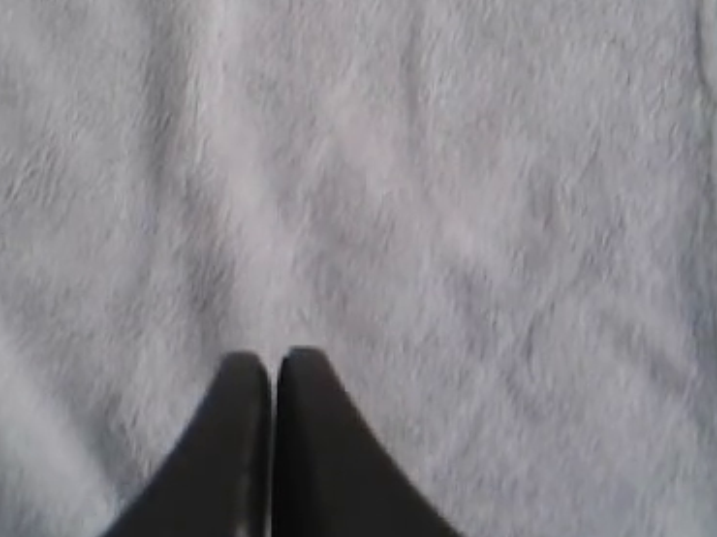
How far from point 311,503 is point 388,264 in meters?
0.17

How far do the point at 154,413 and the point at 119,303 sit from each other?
0.100 ft

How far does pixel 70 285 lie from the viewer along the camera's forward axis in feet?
0.83

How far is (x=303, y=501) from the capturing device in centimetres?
8.8

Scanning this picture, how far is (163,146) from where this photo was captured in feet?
0.85

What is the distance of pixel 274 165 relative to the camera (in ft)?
0.85

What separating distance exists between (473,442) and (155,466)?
0.258ft

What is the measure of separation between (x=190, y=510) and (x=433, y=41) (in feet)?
0.69

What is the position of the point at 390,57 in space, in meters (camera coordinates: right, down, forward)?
(0.009, -0.060, 0.268)

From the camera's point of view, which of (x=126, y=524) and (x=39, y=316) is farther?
(x=39, y=316)

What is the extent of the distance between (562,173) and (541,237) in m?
0.02

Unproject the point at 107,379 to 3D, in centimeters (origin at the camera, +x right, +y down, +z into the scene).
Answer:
(-6.5, 2.8, 24.6)

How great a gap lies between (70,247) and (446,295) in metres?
0.10

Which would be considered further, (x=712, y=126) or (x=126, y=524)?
(x=712, y=126)

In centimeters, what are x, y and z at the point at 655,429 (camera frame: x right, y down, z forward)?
(7.1, 3.8, 24.5)

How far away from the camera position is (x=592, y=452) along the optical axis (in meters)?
0.24

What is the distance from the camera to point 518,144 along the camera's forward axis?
0.861 feet

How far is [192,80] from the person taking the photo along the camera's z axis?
26.5 centimetres

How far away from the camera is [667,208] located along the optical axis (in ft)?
0.85

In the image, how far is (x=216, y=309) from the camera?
25.0cm

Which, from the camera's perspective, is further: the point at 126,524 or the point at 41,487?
the point at 41,487
